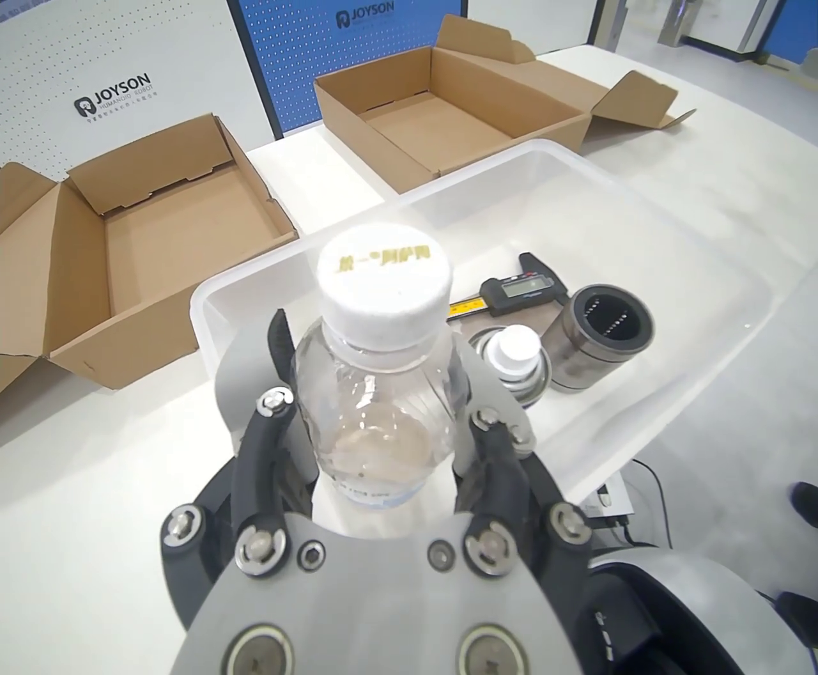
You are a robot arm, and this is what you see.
[INFO] breadth of the white cap @ (385, 277): 0.034 m
[INFO] nearest pick (the cylinder @ (592, 348), the white cap @ (385, 277)): The white cap
[INFO] camera depth of the bottle @ (381, 383): 0.096 m
[INFO] measured distance the bottle @ (381, 383) to the cylinder @ (592, 348): 0.150 m
